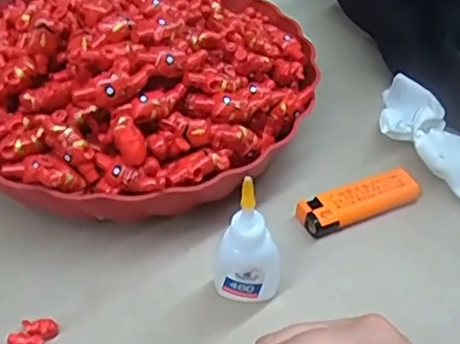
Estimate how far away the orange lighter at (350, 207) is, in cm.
37.0
